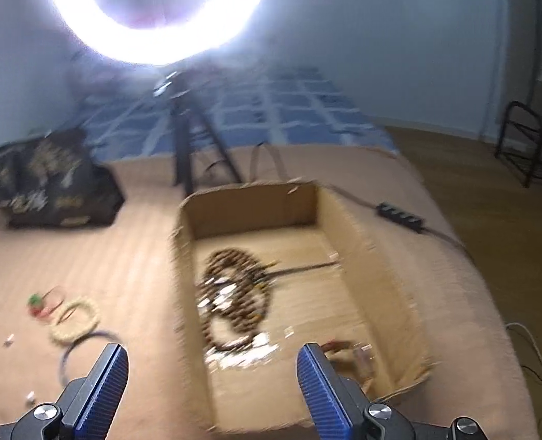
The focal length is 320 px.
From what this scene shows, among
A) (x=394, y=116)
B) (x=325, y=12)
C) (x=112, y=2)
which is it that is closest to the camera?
(x=112, y=2)

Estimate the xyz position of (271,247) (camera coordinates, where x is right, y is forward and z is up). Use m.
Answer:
(0.000, 0.366, -0.032)

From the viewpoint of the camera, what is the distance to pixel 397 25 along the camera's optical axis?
1.34 meters

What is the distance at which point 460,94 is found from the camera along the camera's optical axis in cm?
155.1

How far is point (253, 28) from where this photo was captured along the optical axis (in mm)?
951

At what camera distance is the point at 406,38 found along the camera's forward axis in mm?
1383

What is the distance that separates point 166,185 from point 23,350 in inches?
13.16

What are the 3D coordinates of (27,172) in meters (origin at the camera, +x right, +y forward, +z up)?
(-0.354, 0.370, 0.085)

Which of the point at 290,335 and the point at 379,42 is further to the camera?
the point at 379,42

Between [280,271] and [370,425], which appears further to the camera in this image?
[280,271]

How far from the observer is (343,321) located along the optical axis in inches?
11.23

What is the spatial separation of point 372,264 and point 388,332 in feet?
0.21

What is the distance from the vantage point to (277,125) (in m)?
0.74

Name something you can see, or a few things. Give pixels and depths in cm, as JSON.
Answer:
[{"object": "cardboard box", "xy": [357, 275], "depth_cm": 30.7}]

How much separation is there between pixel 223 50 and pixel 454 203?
1.00 m

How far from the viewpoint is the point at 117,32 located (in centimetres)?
30.4

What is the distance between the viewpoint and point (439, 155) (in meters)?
1.44

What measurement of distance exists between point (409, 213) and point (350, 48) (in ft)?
4.37
